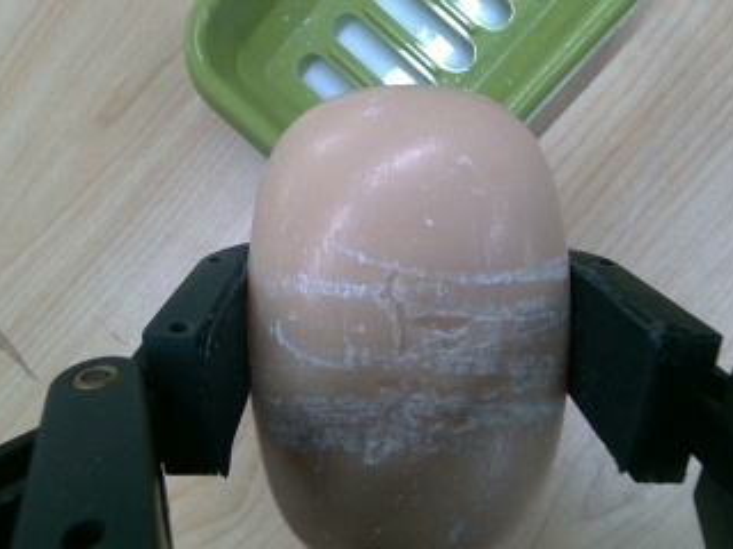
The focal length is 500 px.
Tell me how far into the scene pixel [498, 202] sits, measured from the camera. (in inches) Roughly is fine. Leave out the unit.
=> 3
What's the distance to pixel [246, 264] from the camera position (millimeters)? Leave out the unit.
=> 84
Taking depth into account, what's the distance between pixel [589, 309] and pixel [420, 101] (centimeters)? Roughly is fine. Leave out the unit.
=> 4
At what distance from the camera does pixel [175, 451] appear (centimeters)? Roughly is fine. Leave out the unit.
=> 7
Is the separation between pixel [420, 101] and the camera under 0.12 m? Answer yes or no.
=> Yes.
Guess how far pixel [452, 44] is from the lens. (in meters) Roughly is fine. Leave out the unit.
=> 0.16
